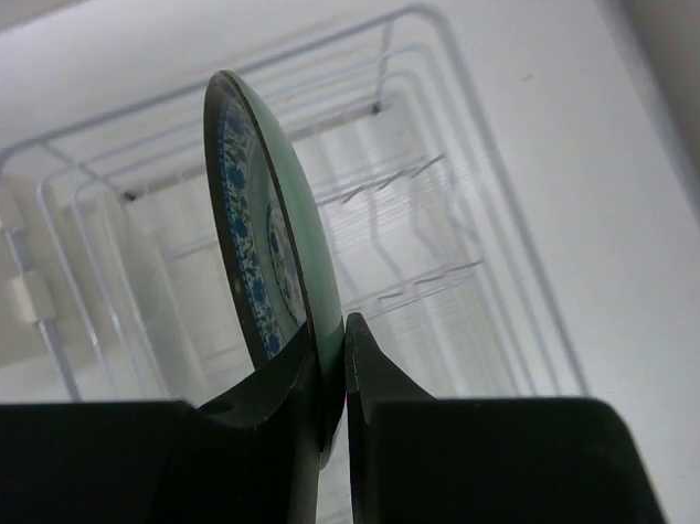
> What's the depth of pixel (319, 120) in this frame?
38.4 cm
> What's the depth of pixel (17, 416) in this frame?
3.3 cm
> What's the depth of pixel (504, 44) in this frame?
39.6 cm
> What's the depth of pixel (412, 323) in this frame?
38.5 cm
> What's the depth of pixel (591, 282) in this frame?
39.1 cm
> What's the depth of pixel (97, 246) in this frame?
37.5 cm
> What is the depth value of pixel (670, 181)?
39.7 cm
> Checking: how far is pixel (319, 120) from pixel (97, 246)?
22.1 cm
